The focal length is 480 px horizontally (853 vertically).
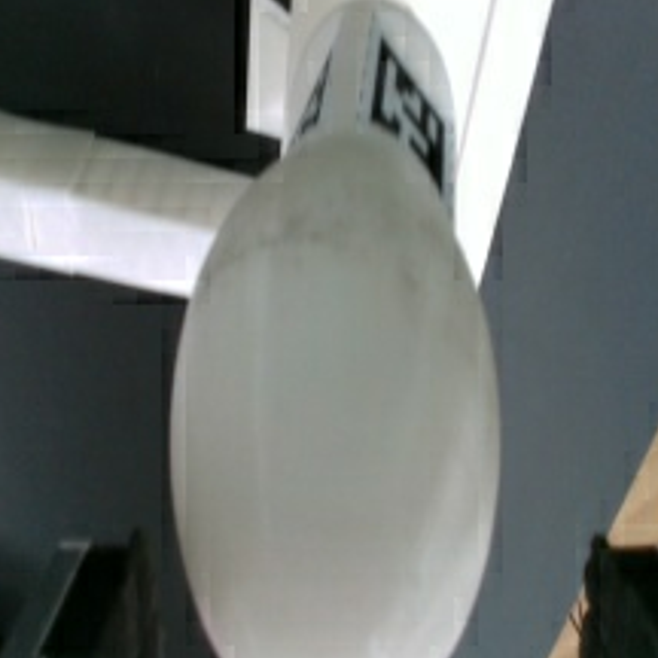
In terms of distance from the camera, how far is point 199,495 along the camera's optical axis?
0.245 feet

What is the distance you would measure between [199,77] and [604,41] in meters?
0.174

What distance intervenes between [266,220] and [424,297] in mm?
26

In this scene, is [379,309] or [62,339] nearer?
[379,309]

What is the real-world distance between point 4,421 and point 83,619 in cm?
24.5

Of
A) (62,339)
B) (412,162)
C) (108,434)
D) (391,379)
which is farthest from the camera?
(108,434)

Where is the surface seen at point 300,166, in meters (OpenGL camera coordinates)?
(-0.005, 0.015, -0.081)

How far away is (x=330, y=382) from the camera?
0.224ft

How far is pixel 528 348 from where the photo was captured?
0.261 metres

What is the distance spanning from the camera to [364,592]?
0.067 meters

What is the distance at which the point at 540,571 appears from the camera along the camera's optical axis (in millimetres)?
328

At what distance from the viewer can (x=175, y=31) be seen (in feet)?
0.652

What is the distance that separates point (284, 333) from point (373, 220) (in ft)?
0.057

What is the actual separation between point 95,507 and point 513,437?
0.823 feet

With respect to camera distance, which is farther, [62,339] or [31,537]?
[31,537]

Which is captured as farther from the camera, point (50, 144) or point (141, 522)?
point (141, 522)

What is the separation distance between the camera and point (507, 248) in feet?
0.783

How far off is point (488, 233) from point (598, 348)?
107 millimetres

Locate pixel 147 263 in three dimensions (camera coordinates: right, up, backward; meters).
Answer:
(-0.074, 0.015, -0.198)

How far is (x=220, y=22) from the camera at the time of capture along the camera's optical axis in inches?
7.79

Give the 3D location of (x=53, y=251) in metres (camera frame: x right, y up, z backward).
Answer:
(-0.111, 0.018, -0.196)

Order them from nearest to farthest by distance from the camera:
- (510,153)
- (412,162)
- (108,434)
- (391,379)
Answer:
(391,379) → (412,162) → (510,153) → (108,434)

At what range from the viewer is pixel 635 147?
22.2 cm
